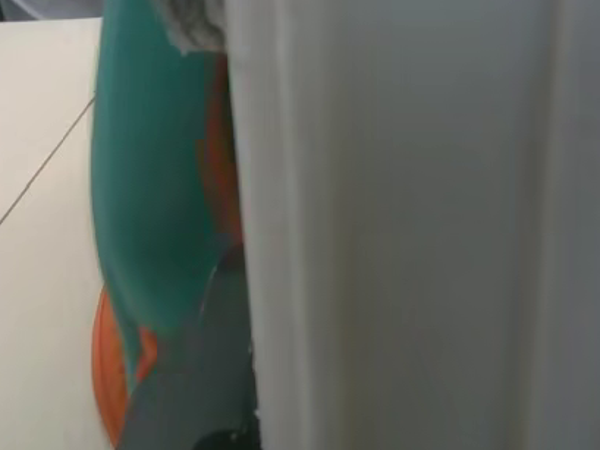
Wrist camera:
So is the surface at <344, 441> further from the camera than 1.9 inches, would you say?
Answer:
Yes
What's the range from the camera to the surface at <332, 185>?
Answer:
I'd say 2.2 inches.
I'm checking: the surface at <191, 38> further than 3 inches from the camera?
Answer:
No
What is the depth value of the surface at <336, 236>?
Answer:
The surface at <336, 236> sits about 2.2 inches away.
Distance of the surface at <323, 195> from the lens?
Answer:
I'd say 2.2 inches.
